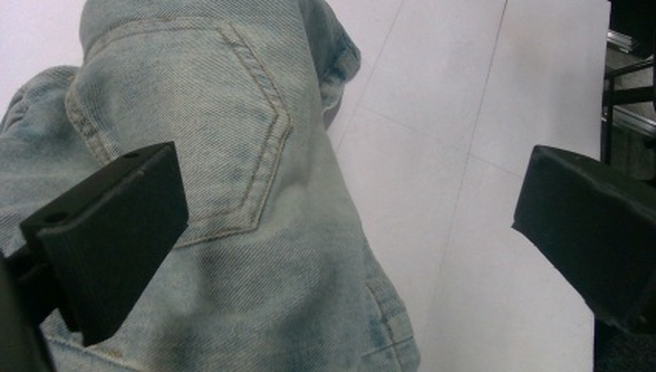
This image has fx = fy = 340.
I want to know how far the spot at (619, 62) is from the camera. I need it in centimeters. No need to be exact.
124
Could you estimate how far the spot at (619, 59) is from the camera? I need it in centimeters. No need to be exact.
126
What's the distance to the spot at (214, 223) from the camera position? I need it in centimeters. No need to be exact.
12
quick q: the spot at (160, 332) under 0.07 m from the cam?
no
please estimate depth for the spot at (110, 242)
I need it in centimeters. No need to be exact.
6
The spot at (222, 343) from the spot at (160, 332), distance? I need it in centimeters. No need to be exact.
2
